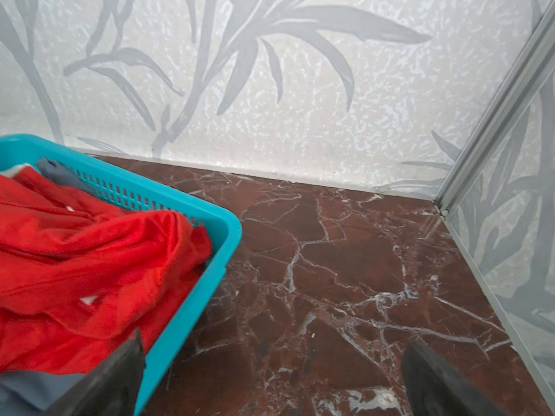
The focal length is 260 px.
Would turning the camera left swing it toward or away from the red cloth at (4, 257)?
toward

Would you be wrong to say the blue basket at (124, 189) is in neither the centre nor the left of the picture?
yes

